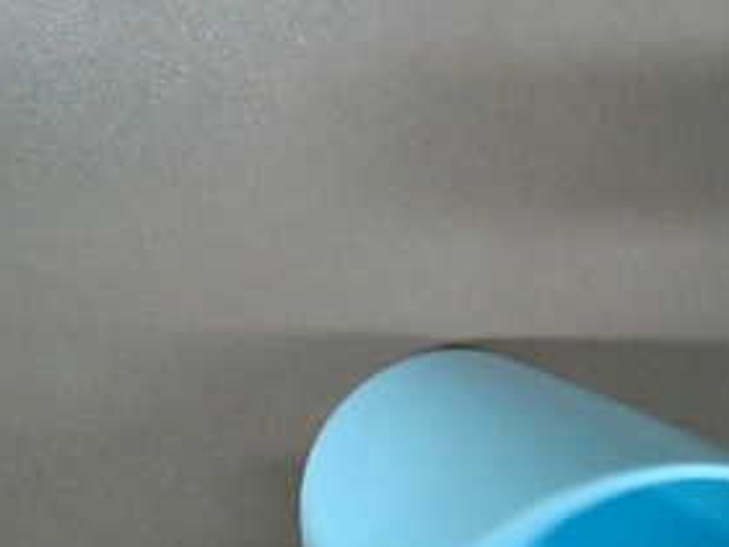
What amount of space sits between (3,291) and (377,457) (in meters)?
0.092

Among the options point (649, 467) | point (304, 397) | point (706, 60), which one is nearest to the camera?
point (649, 467)

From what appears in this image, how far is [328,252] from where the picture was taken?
20.1 cm

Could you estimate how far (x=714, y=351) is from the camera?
0.637ft

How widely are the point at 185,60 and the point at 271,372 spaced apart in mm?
64

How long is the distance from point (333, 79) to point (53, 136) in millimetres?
58

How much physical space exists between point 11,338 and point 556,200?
11.6cm

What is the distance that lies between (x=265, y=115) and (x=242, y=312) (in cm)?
4.0

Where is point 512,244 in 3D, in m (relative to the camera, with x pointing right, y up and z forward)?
(0.029, 0.006, 0.195)

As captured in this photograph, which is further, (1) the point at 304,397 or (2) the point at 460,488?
(1) the point at 304,397

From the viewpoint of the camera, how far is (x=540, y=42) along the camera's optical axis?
187 millimetres

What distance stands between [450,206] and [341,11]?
0.139ft

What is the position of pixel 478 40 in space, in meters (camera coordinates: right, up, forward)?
(0.022, 0.044, 0.188)

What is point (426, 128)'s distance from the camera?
193 millimetres

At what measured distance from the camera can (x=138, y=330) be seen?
21.0cm

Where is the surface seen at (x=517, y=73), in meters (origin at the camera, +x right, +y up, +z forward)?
(0.029, 0.038, 0.188)

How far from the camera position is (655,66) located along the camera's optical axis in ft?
0.606

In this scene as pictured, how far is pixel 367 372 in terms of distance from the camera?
0.205 metres

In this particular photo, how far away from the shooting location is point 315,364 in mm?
206

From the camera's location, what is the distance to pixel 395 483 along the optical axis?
0.509 ft

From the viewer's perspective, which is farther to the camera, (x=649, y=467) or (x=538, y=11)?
(x=538, y=11)

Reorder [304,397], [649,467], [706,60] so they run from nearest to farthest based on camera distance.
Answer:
[649,467], [706,60], [304,397]
